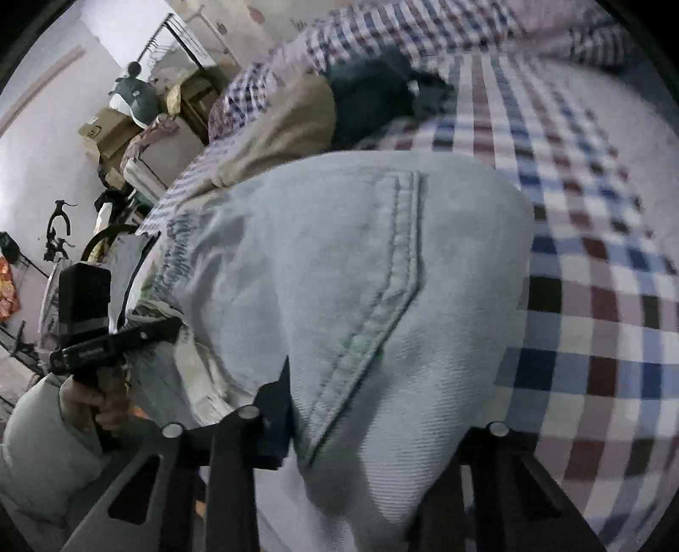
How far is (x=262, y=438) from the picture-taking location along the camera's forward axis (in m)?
0.069

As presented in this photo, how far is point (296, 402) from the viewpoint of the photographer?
82 mm

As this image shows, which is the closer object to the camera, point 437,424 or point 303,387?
point 437,424

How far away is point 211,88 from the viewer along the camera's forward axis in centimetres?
108.0

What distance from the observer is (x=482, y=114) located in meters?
0.247

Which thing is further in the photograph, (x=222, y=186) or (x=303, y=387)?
(x=222, y=186)

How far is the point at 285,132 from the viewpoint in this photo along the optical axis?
10.81 inches

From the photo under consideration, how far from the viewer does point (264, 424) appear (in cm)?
7.3

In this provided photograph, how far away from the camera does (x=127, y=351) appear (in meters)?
0.175

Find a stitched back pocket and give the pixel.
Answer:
[399,263]

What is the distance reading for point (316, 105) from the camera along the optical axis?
0.265 m

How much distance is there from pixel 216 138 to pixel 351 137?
2.944 feet

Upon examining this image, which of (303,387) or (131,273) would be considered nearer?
(303,387)

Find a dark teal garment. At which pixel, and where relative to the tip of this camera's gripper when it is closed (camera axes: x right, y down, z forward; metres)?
[374, 98], offset (0.053, -0.306, 0.154)

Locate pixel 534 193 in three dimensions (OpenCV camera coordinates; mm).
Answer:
(176, -89, 169)

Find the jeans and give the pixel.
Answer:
(323, 255)

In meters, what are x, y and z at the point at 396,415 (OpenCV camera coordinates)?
(0.017, 0.034, 0.066)

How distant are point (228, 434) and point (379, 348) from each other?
52 millimetres

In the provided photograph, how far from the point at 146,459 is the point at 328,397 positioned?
0.061m

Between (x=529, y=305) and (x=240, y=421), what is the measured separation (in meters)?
0.161
